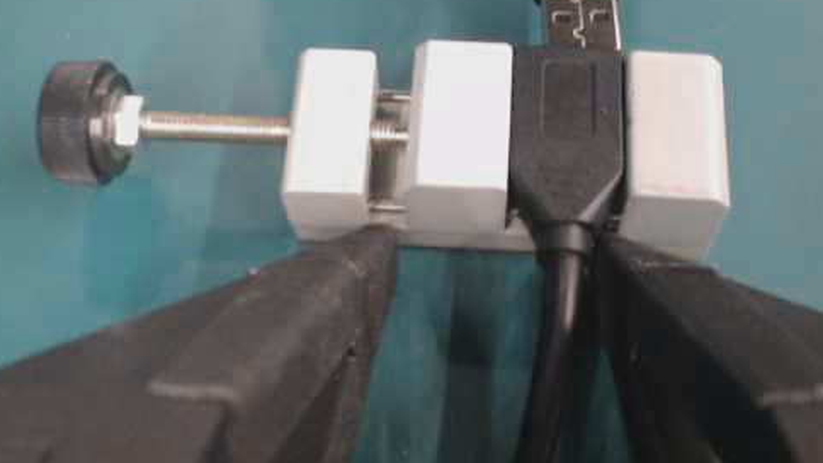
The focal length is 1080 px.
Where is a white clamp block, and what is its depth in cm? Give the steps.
Pixel: (463, 133)
Edges: (449, 230), (456, 41)
Size in the image = √((456 - 449)² + (230 - 41)²) = 189 px
Real size ≈ 2.7 cm
Depth = focal length · real size / size in the image = 1080 · 2.7 / 189 = 15.4 cm
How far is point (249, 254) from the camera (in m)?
0.167
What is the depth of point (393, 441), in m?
0.153
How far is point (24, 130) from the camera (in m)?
0.177
